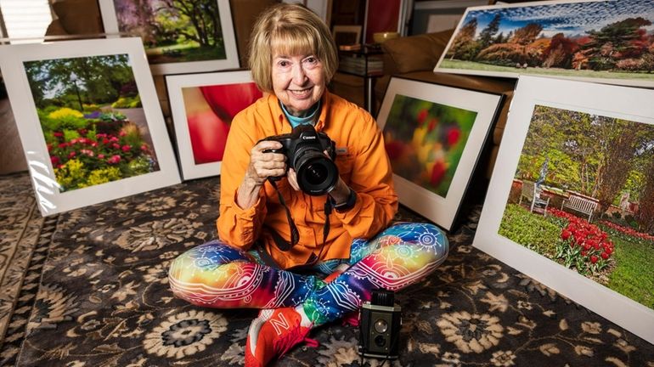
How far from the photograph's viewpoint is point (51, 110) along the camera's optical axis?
204 cm

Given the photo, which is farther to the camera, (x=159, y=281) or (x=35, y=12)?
(x=35, y=12)

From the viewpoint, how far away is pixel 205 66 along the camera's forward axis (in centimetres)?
269

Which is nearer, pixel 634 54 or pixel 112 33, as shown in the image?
pixel 634 54

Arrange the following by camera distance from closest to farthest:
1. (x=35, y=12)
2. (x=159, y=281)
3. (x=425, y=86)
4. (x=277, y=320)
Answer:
(x=277, y=320) → (x=159, y=281) → (x=425, y=86) → (x=35, y=12)

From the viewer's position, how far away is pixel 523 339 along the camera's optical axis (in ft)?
3.97

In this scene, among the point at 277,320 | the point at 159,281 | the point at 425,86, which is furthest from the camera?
the point at 425,86

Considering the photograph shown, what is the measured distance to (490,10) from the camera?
215 centimetres

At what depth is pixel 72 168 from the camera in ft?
6.77

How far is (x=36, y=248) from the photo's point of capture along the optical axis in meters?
1.71

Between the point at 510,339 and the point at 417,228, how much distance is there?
1.33 feet

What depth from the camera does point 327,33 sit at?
1.14 m

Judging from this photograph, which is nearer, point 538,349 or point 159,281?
point 538,349

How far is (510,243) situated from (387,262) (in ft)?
2.10

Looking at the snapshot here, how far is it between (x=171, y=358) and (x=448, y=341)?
29.4 inches

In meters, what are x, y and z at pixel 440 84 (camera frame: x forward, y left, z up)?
(1.97, -0.52, 0.45)

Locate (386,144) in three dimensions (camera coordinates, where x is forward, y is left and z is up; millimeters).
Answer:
(2168, -295, 193)

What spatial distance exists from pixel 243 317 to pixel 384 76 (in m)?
1.73

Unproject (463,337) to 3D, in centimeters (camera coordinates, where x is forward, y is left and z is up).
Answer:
(122, -38, -43)

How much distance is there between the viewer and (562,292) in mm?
1389

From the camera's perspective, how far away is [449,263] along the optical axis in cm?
158

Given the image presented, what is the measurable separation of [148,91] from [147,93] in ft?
0.03

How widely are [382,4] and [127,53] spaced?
1947 mm
